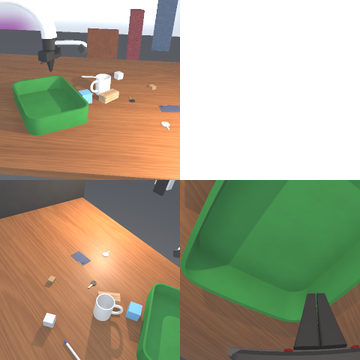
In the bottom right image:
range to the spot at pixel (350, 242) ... 30.0 cm
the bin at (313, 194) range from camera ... 25.0 cm
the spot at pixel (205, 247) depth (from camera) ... 32.7 cm
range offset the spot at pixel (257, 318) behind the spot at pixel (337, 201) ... 21.6 cm
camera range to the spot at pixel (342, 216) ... 26.9 cm
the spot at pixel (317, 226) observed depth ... 28.4 cm
